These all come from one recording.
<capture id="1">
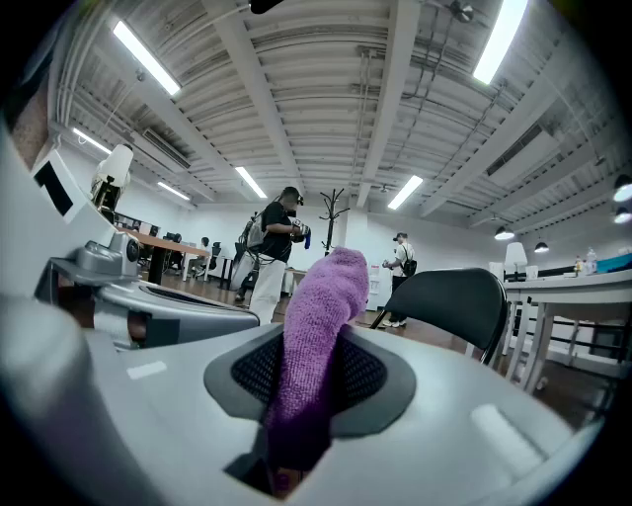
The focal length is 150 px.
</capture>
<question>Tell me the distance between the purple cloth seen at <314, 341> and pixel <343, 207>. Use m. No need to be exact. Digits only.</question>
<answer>4.1</answer>
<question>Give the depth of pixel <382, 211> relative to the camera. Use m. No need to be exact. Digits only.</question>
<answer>3.8</answer>
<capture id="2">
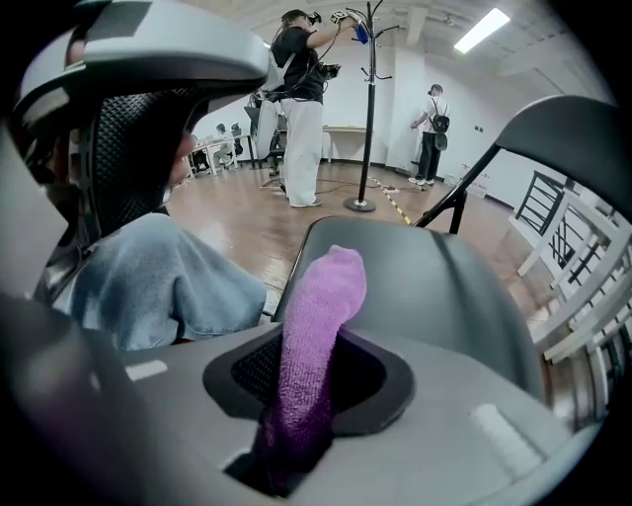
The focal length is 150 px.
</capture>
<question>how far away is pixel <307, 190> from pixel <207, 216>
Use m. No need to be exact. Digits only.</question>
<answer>1.0</answer>
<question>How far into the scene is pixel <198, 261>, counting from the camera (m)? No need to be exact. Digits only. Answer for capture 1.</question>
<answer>3.5</answer>
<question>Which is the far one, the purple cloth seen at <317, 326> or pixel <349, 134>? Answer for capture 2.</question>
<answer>pixel <349, 134></answer>
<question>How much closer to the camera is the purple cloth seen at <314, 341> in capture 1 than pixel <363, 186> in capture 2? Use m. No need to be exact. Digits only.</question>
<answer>1.1</answer>
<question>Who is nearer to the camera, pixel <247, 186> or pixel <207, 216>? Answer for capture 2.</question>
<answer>pixel <207, 216></answer>
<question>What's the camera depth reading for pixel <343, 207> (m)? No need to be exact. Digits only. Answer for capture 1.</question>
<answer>3.9</answer>
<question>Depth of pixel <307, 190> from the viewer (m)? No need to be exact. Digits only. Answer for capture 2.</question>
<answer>1.2</answer>
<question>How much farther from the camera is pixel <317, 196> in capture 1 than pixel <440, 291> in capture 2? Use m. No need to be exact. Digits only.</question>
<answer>3.9</answer>
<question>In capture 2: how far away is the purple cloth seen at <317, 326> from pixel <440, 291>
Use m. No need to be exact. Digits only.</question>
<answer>0.2</answer>
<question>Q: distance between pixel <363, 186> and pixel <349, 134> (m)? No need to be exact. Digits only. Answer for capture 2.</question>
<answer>2.4</answer>
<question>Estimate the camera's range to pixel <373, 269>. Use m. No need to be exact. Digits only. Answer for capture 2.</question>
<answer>0.2</answer>
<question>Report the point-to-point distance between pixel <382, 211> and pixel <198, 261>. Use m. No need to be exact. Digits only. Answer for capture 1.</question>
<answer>5.2</answer>
